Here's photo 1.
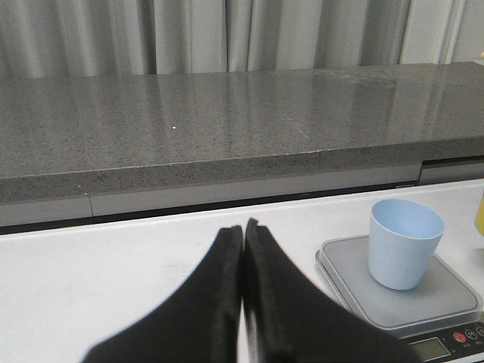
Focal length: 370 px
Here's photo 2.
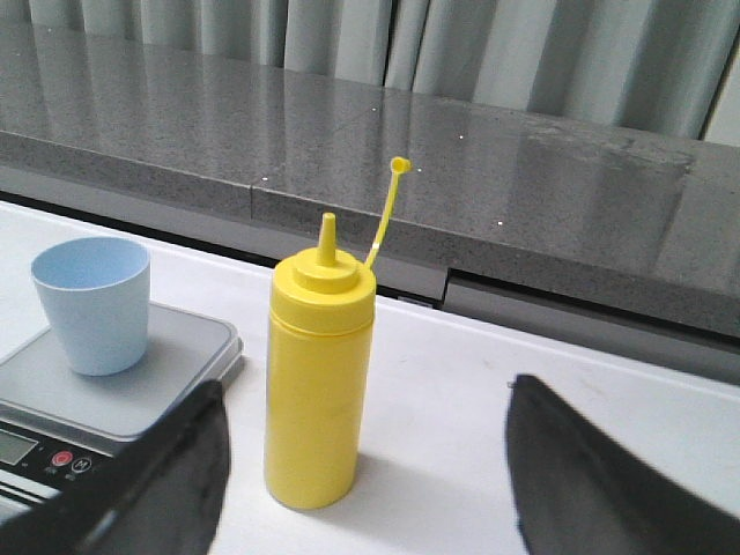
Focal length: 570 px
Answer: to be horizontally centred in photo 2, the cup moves right.
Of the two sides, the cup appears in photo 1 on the right.
